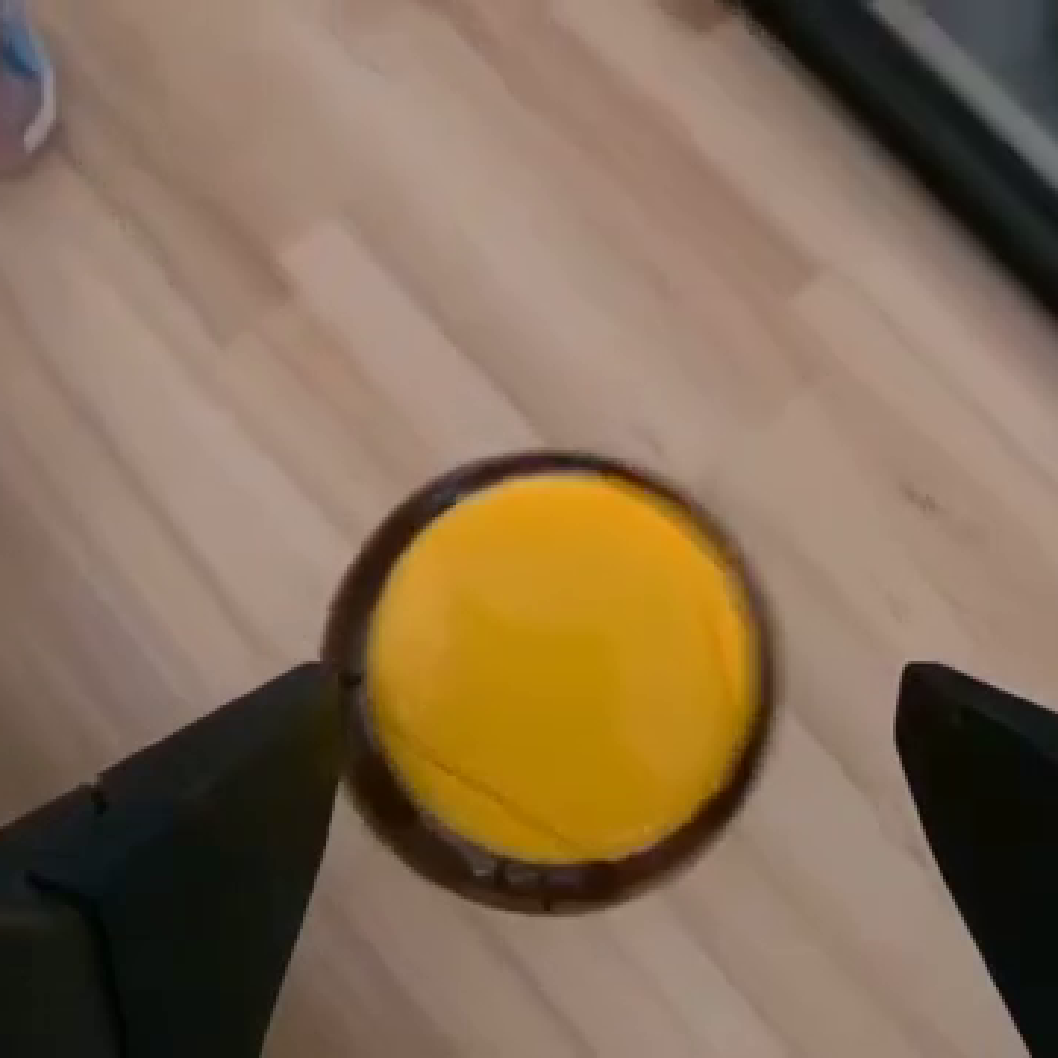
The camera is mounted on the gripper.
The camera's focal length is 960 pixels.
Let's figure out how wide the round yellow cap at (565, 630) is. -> about 1.9 inches
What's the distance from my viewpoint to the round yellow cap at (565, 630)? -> about 4.5 inches
